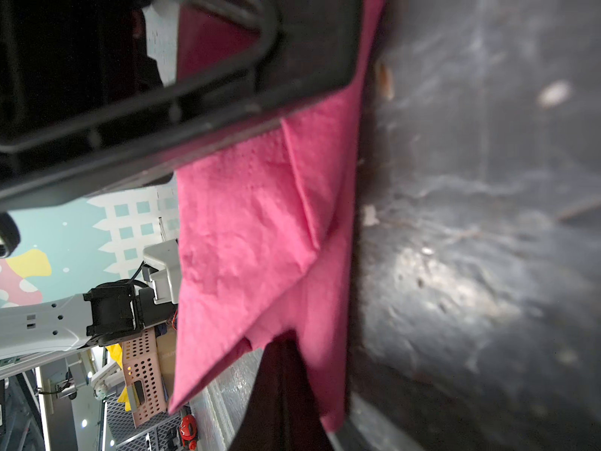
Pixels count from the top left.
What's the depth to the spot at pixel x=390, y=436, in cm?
roughly 6.4 centimetres
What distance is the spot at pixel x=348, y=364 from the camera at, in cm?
roughly 7.3 centimetres
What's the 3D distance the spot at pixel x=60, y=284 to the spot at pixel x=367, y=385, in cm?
roughly 82.5 centimetres
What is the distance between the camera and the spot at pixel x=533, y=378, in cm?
roughly 3.8 centimetres
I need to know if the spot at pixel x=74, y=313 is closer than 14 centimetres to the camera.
no
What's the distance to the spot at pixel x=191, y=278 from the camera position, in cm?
roughly 6.5 centimetres
